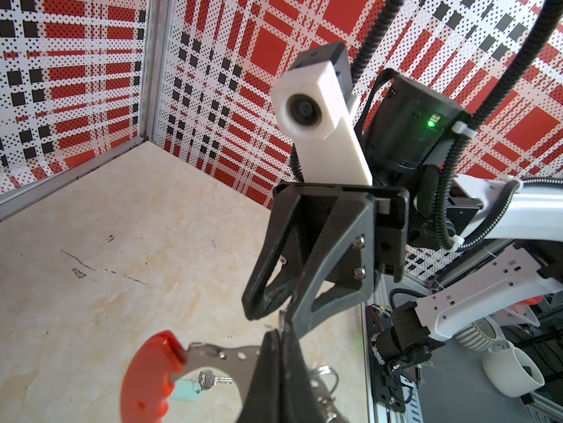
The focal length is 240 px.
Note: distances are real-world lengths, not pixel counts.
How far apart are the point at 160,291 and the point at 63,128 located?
0.378m

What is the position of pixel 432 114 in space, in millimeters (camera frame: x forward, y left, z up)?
(178, -113, 68)

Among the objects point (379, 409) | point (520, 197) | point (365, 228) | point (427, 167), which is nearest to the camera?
point (365, 228)

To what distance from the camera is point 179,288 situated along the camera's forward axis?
0.436m

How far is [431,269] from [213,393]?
0.730 m

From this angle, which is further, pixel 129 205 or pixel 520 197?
pixel 129 205

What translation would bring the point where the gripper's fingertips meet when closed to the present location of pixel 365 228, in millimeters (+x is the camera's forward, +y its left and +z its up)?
(48, -52, 41)

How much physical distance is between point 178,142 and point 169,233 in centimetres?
33.6

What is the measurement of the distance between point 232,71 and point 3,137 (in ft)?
1.459

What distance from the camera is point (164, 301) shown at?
1.349ft

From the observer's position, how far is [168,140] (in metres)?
0.727

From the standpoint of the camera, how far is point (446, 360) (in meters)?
0.614

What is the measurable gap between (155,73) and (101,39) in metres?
0.153

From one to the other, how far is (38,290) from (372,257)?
1.513ft

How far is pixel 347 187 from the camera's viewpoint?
164 millimetres

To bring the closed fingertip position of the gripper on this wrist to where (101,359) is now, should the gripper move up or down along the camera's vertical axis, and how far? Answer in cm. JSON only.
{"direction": "down", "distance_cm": 14.0}

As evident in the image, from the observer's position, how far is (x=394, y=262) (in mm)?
163

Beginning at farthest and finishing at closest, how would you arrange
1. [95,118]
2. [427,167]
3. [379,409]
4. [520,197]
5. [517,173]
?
[517,173], [95,118], [379,409], [520,197], [427,167]

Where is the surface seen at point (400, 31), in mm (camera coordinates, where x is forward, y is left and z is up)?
(479, -240, 339)

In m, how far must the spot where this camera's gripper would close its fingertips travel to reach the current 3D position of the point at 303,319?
0.025

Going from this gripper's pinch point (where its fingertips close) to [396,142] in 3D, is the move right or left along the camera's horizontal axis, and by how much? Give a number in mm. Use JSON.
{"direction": "right", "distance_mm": 95}

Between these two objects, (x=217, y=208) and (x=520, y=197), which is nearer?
(x=520, y=197)

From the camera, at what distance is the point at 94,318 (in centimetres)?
35.3

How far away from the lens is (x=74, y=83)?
0.458m

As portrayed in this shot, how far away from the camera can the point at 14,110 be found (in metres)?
0.389

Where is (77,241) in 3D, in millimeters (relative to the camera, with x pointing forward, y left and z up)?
(411, 354, -49)
